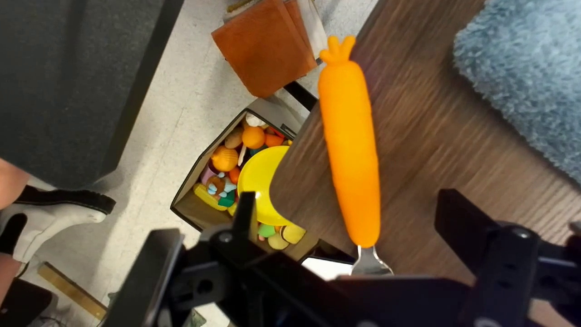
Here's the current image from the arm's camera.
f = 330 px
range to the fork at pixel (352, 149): 0.145 m.
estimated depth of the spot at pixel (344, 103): 0.141 m.
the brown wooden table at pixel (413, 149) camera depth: 0.159 m.
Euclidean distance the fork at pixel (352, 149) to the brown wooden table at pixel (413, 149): 0.035 m.
